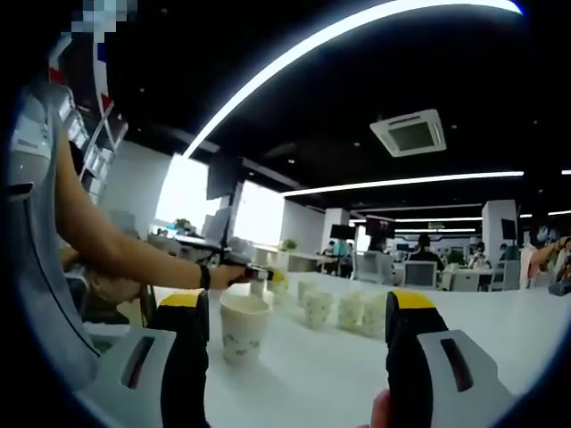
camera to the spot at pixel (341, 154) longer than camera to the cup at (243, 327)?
Yes.

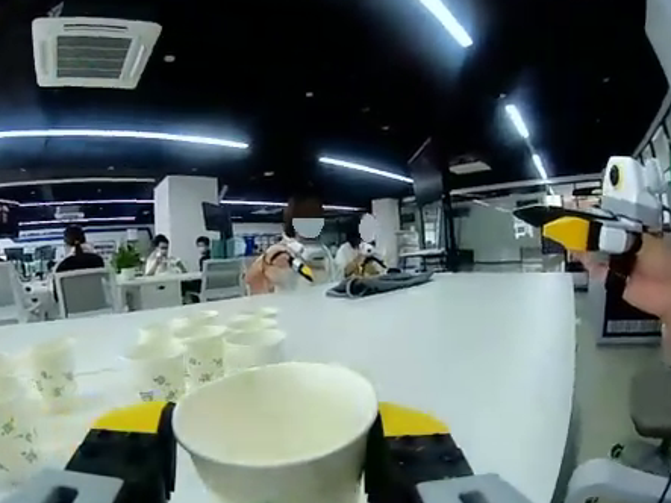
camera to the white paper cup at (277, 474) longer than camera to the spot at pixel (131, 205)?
No.

